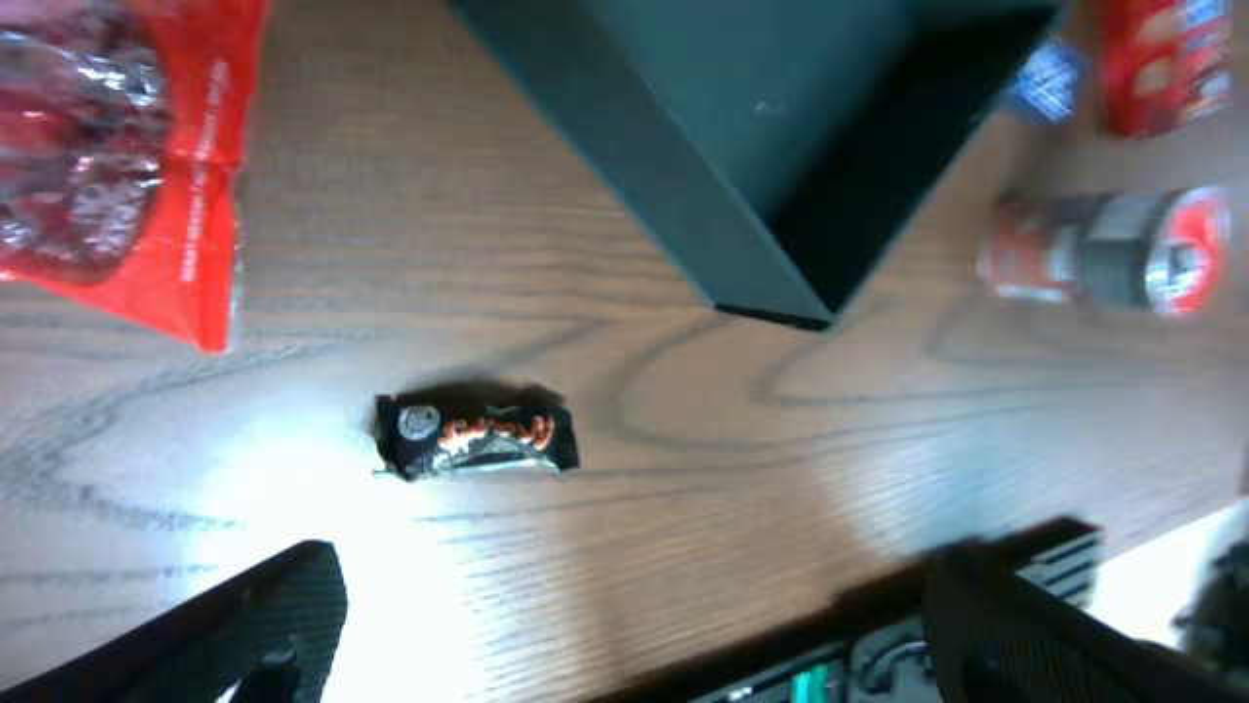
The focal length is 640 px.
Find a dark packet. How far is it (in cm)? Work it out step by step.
Pixel: (443, 436)
Opposite edges: (377, 439), (570, 426)
Size in pixels = sqrt((570 - 377)^2 + (439 - 426)^2) = 193 px
Real size ≈ 7.8 cm
Distance = focal length * real size / size in pixels = 640 * 7.8 / 193 = 25.9 cm
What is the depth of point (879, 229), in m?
0.27
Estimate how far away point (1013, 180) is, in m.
0.42
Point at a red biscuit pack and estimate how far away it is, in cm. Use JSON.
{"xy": [1168, 36], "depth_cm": 40.2}
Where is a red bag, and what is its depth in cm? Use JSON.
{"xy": [127, 71], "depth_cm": 16.7}
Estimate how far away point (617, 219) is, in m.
0.29
